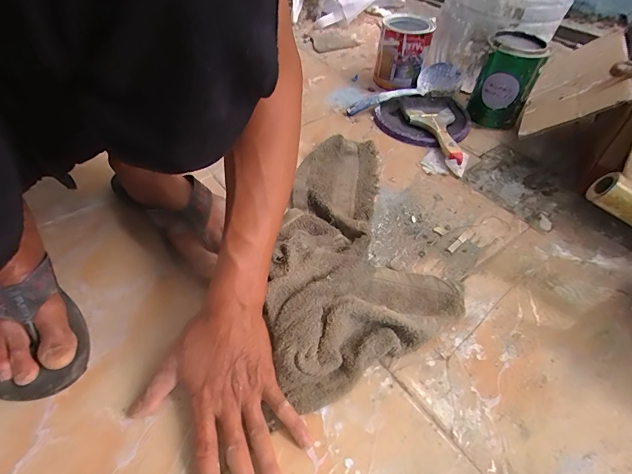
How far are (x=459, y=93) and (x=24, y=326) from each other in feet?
2.735

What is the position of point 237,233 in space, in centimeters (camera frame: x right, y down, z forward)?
(-7.4, -0.3, 35.3)

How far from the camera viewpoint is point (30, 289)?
1.267ft

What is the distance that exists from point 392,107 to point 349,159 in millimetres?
175

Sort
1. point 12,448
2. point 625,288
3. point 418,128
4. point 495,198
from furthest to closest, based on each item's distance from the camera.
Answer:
point 418,128
point 495,198
point 625,288
point 12,448

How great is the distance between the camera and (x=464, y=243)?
525 millimetres

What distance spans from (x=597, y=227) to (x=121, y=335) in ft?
2.198

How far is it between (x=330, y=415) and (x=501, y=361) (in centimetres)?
19.9

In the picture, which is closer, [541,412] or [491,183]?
[541,412]

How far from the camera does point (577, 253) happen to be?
524 millimetres

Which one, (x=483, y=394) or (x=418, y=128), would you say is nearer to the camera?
(x=483, y=394)

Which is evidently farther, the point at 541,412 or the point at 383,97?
the point at 383,97

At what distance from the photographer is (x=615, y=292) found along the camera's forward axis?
1.582 ft

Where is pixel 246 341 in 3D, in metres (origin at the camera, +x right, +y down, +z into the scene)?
(-0.067, 0.101, 0.360)

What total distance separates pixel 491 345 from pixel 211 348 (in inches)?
12.10

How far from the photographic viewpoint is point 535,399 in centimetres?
38.4

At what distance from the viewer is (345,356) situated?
0.393m

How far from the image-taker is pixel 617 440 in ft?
1.183

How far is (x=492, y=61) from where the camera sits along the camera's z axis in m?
0.687

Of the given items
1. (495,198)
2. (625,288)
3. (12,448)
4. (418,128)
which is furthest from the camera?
(418,128)

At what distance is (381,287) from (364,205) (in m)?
0.143

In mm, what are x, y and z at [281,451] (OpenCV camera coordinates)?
(-32, 199, 346)

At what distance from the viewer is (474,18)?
70.4 centimetres
